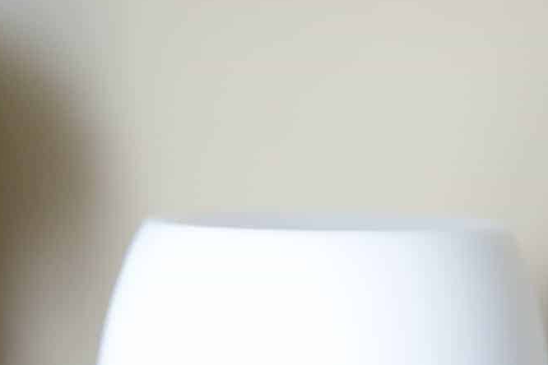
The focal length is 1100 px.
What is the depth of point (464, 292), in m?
0.323
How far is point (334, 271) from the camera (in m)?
0.313
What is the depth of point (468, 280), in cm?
32.5
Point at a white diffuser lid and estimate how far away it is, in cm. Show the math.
Position in the image: (325, 343)
Opposite edges: (105, 339), (545, 346)
Apparent size = √((545 - 105)² + (346 - 339)²) = 440 px
Physical size ≈ 12.8 cm
Distance from the camera = focal length × physical size / apparent size = 1100 × 12.8 / 440 = 32.0 cm
